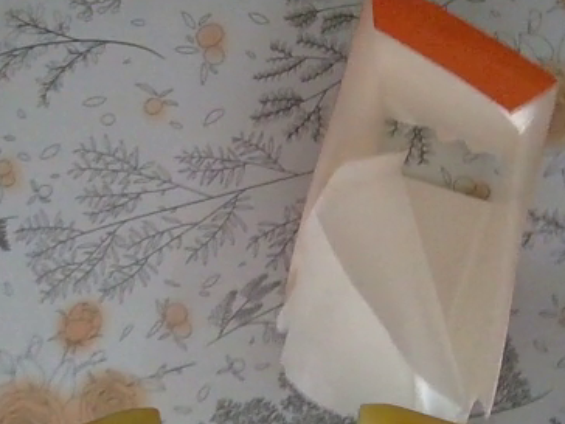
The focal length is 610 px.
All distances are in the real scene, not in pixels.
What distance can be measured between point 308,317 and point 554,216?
147 mm

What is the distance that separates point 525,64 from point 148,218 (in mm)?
184

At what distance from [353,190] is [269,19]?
0.488 ft

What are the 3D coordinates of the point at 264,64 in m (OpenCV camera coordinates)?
(-0.009, -0.069, 0.284)

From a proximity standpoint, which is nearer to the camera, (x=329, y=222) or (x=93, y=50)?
(x=329, y=222)

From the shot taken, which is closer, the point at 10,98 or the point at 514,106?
the point at 514,106

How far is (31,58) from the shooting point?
288mm

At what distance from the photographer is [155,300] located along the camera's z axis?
0.28 m

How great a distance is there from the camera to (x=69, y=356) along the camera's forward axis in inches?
10.94

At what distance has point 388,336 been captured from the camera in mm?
181

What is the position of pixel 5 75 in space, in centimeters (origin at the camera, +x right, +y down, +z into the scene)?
(-13.5, -6.7, 28.7)

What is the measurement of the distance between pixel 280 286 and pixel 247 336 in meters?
0.03

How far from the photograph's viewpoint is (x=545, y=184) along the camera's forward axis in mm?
277

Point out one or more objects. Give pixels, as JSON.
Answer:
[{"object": "white orange-topped filter pouch", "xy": [419, 252]}]

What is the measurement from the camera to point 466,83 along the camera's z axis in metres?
0.15

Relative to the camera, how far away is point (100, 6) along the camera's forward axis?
0.29m

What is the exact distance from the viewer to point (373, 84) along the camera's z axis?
0.529 feet
